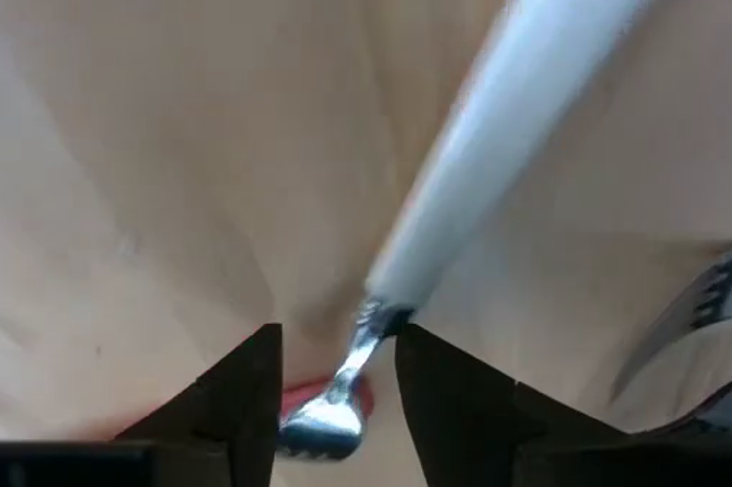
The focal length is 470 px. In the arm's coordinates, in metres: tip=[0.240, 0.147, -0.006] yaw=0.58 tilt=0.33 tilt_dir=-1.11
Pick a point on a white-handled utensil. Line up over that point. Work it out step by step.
White-handled utensil: pixel (489, 145)
Spot straight below the gripper: (344, 326)
Error right in the image ≈ 0.023 m
Error up in the image ≈ 0.048 m
Image right, in the arm's axes = (cos(yaw), sin(yaw)) = (cos(0.58), sin(0.58)) = (0.836, 0.548)
Image up, in the arm's axes = (-sin(yaw), cos(yaw)) = (-0.548, 0.836)
Move = error right × image right + error up × image up = 0.023 × (0.836, 0.548) + 0.048 × (-0.548, 0.836) = (-0.007, 0.053) m
New position = tip + move = (0.240, 0.147) + (-0.007, 0.053) = (0.233, 0.200) m
Distance to move = √((-0.007)² + 0.053²) = 0.053 m
Lined up to begin with (within 0.02 m)? 0.053 ≥ 0.02, so no
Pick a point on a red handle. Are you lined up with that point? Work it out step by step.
Red handle: pixel (307, 393)
Spot straight below the gripper: (344, 326)
Error right in the image ≈ -0.009 m
Error up in the image ≈ -0.021 m
Image right, in the arm's axes = (cos(yaw), sin(yaw)) = (cos(0.58), sin(0.58)) = (0.836, 0.548)
Image up, in the arm's axes = (-sin(yaw), cos(yaw)) = (-0.548, 0.836)
Move = error right × image right + error up × image up = -0.009 × (0.836, 0.548) + (-0.021) × (-0.548, 0.836) = (0.004, -0.022) m
New position = tip + move = (0.240, 0.147) + (0.004, -0.022) = (0.244, 0.125) m
Distance to move = √(0.004² + (-0.022)²) = 0.022 m
Lined up (within 0.02 m)? 0.022 ≥ 0.02, so no
